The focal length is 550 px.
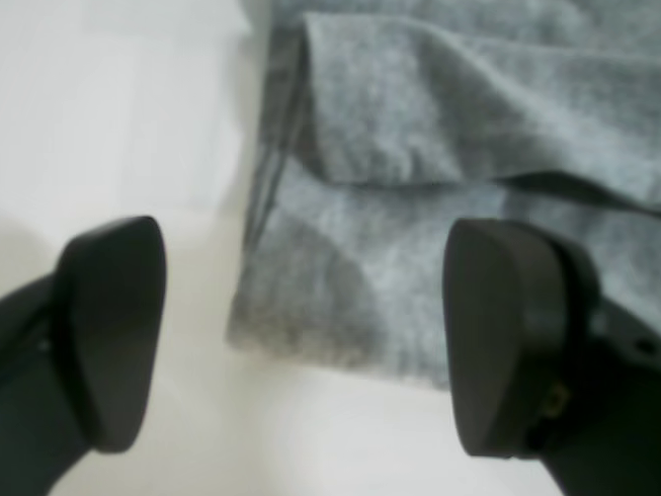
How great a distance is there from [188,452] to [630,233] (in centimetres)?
13.5

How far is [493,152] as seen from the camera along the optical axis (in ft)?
0.516

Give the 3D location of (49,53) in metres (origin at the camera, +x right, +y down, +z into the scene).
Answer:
(-0.098, -0.068, 0.195)

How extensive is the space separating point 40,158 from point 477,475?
162 mm

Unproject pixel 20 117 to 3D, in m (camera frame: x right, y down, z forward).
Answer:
(-0.104, -0.043, 0.185)

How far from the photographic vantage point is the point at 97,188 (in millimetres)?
172

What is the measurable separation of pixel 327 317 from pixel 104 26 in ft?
0.441

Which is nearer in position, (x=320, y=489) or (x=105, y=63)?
(x=320, y=489)

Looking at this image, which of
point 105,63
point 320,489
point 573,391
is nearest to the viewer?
point 573,391

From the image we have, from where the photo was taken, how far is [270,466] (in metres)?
0.133

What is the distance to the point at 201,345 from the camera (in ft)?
0.482

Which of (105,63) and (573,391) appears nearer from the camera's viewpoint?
(573,391)

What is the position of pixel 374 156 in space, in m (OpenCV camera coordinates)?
(0.012, -0.026, 0.159)

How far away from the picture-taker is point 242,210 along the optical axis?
165 millimetres

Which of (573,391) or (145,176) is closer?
(573,391)

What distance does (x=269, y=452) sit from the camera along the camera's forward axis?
13.4 centimetres

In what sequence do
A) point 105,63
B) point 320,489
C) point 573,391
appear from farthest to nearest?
point 105,63, point 320,489, point 573,391

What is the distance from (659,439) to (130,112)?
0.171 metres

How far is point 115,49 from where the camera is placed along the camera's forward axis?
19.4 centimetres

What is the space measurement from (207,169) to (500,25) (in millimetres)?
108

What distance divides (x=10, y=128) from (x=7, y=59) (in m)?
0.029

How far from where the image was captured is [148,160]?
6.90 inches

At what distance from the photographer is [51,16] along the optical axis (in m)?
0.201
